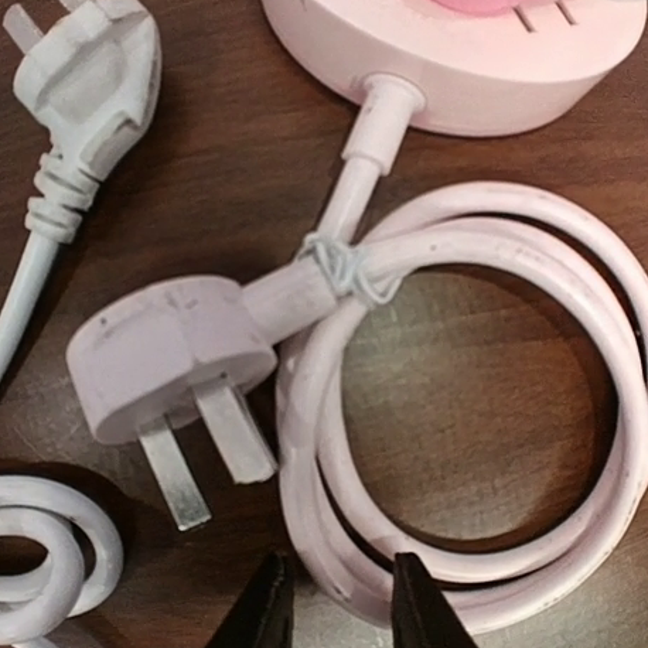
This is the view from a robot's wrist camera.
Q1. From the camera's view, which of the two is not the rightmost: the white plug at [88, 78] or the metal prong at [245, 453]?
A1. the white plug

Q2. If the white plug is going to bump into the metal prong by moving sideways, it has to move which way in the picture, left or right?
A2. right

